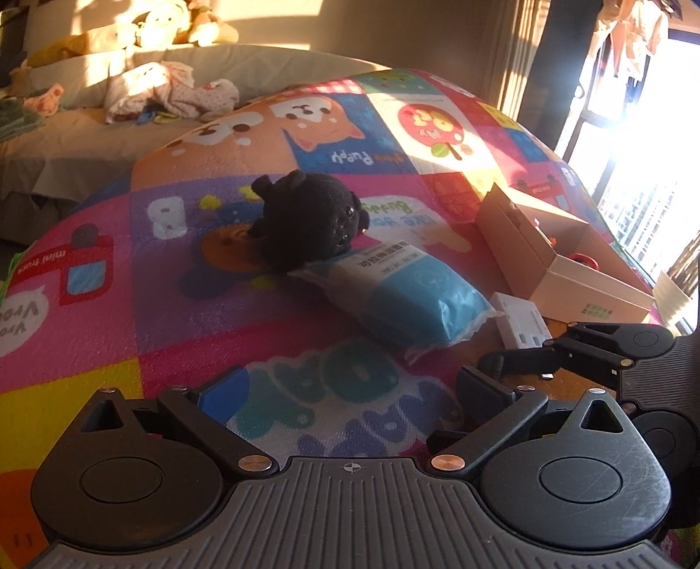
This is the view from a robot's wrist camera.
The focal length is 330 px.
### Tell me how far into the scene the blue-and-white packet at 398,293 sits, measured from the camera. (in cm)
19.4 centimeters.

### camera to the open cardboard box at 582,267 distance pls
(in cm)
25.2 centimeters.

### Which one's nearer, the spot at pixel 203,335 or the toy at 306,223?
The spot at pixel 203,335.

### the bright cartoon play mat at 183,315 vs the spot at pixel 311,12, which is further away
The spot at pixel 311,12.

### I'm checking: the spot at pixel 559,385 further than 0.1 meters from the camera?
Yes.

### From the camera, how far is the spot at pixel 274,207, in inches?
9.3 inches.

